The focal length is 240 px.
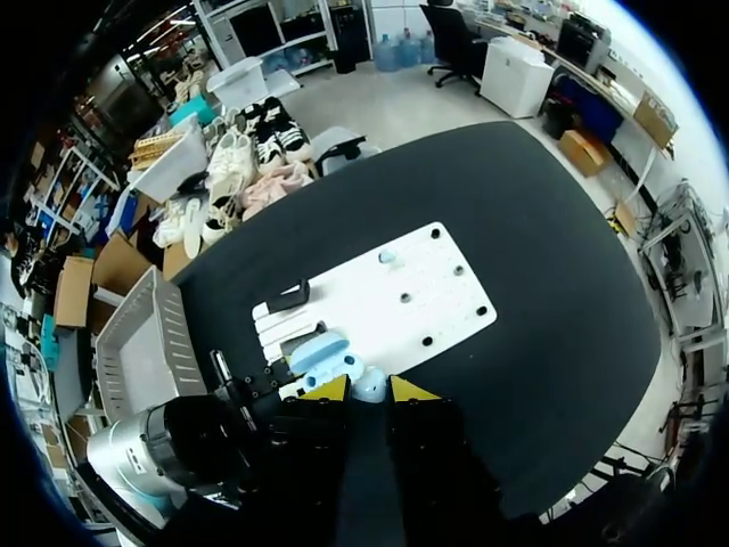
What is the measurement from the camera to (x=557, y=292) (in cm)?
28.4

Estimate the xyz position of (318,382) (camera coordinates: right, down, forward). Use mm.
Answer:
(-39, 72, 168)

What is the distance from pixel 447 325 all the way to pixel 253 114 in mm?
1137

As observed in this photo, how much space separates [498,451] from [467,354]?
0.496 feet

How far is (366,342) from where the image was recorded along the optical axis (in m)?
0.287

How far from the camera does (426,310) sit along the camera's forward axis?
29.1 centimetres

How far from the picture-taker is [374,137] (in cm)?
147.7

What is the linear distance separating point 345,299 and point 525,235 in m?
0.293

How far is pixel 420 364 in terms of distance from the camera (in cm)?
28.0

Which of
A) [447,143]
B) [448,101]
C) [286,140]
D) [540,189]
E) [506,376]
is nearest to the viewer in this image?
[506,376]

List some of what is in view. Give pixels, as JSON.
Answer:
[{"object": "pale blue earbud", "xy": [367, 382]}]

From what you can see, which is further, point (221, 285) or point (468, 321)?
point (221, 285)

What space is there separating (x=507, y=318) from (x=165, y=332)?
0.495 m

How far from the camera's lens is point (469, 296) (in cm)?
28.9

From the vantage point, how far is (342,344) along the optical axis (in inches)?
6.71

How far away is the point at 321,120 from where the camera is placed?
162.9cm

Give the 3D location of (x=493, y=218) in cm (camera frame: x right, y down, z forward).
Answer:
(19.3, -10.6, 32.9)

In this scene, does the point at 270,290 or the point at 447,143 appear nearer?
the point at 270,290
